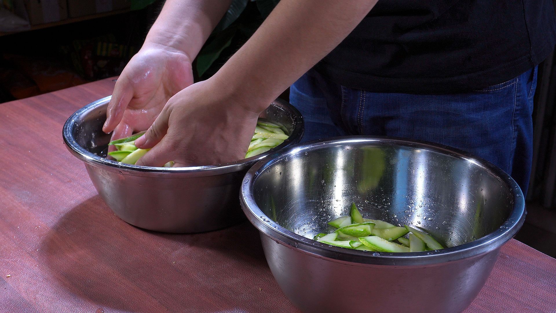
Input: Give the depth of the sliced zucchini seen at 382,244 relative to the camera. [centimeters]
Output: 84.8 centimeters
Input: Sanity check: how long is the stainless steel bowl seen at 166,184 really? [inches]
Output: 11.3 inches
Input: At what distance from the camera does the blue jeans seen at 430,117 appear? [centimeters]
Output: 100.6 centimeters
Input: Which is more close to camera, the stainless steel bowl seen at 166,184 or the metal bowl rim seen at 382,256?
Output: the metal bowl rim
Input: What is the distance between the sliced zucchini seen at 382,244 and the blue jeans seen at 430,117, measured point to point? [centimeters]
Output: 23.7 centimeters
